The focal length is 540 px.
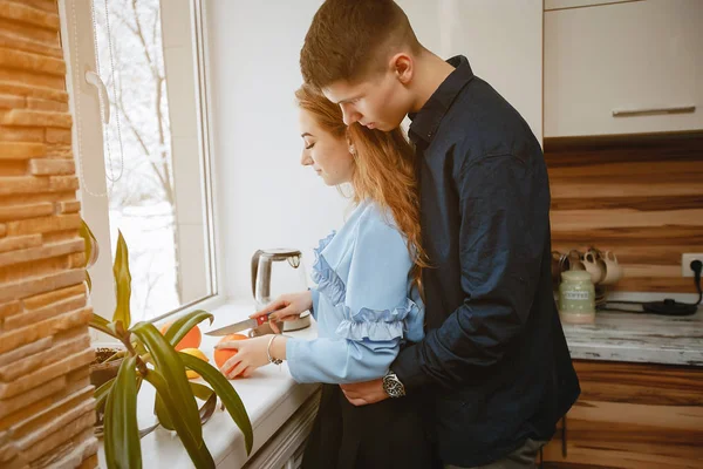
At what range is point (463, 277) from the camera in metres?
0.92

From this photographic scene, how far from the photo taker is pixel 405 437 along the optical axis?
1076 mm

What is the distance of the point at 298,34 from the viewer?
6.10ft

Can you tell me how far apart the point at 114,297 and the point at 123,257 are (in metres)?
0.59

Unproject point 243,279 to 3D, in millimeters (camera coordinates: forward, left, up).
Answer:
(2025, 408, -170)

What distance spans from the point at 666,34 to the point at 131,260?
185 centimetres

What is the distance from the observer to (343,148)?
1173 mm

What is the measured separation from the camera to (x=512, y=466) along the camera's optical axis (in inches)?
39.7

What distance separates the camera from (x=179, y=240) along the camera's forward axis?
2.06m

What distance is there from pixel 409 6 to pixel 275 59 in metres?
0.49

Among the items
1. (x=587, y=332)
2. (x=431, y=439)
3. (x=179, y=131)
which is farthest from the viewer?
(x=179, y=131)

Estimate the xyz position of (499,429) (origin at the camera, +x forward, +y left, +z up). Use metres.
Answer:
(0.98, -0.27, -0.35)

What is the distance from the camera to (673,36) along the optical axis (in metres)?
1.61

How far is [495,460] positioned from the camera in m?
0.99

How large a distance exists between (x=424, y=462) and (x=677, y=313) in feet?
4.02

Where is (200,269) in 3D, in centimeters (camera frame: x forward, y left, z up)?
(203, 57, -13)

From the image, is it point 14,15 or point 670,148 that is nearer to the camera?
point 14,15

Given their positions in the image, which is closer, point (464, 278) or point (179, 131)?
point (464, 278)

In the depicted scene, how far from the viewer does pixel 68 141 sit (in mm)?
599

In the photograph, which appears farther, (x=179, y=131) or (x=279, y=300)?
(x=179, y=131)

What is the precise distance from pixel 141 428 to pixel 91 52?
3.11 feet

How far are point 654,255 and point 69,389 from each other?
78.8 inches

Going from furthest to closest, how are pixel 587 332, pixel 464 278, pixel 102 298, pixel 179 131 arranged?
pixel 179 131 > pixel 587 332 > pixel 102 298 > pixel 464 278
